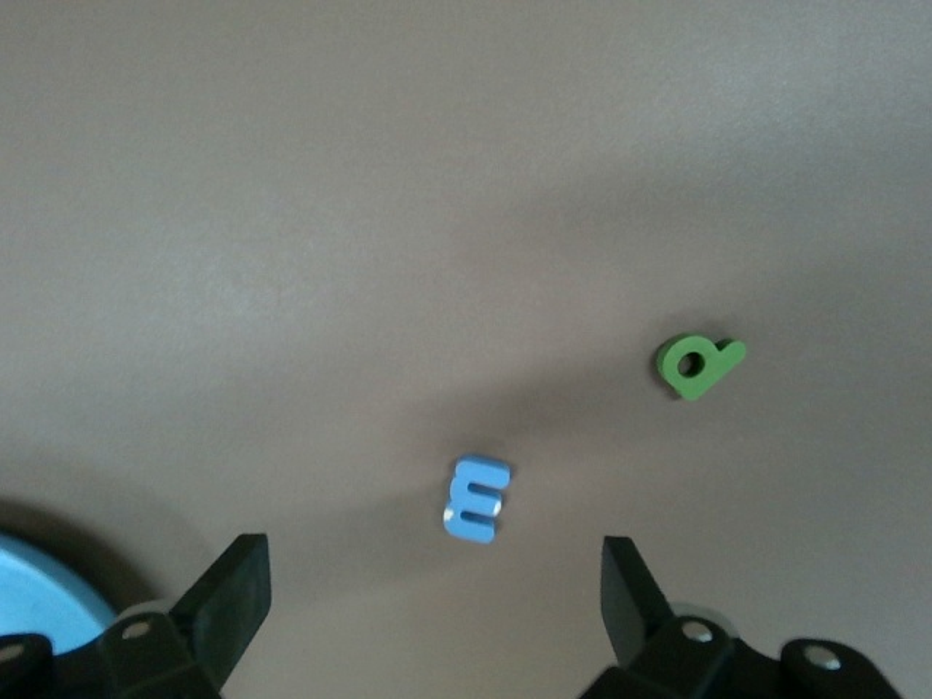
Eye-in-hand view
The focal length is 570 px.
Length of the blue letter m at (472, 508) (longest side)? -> about 1.5 inches
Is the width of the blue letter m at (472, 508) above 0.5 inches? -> yes
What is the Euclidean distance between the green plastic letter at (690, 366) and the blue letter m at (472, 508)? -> about 4.4 inches
